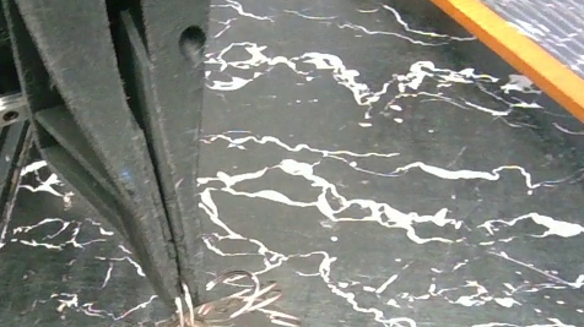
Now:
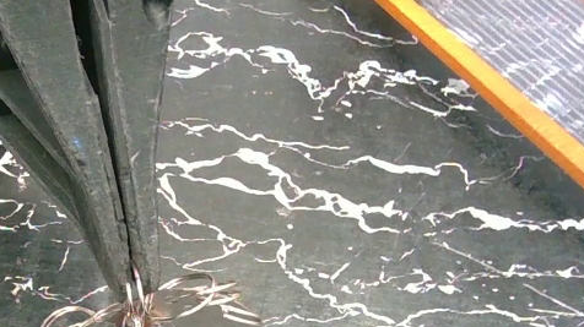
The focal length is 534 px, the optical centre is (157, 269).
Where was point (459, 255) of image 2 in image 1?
[519, 265]
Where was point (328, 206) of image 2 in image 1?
[374, 216]
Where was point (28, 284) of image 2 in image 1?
[73, 301]
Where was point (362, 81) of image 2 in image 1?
[414, 83]
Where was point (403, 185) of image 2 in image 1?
[457, 192]
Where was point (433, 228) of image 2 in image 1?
[490, 236]
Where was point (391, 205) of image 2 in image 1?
[444, 213]
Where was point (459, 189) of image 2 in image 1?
[520, 193]
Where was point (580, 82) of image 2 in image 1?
out of view
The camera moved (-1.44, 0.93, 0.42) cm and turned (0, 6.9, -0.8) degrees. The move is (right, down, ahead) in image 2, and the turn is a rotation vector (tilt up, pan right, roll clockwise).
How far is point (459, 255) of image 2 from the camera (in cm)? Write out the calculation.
In image 1: (519, 265)
Lens distortion: small
Without the rotation = (519, 265) rotated by (0, -6.9, 0.8) degrees = (432, 270)
Shift in x = 432 - 459 = -27 px
Pixels from centre = 432 - 157 = 275 px
Depth = (focal length · move right - pixels from centre · move ahead) / shift = (534 · (-1.44) - 275 · 0.42) / (-27) = (-768.96 - 115.5) / (-27) = -884.46 / (-27) = 32.8 cm
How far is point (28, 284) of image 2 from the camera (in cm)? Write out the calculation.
In image 1: (73, 301)
Lens distortion: small
Without the rotation = (73, 301) rotated by (0, -6.9, 0.8) degrees = (5, 300)
Shift in x = 5 - 28 = -23 px
Pixels from centre = 5 - 157 = -152 px
Depth = (focal length · move right - pixels from centre · move ahead) / shift = (534 · (-1.44) - (-152) · 0.42) / (-23) = (-768.96 - (-63.84)) / (-23) = -705.12 / (-23) = 30.7 cm
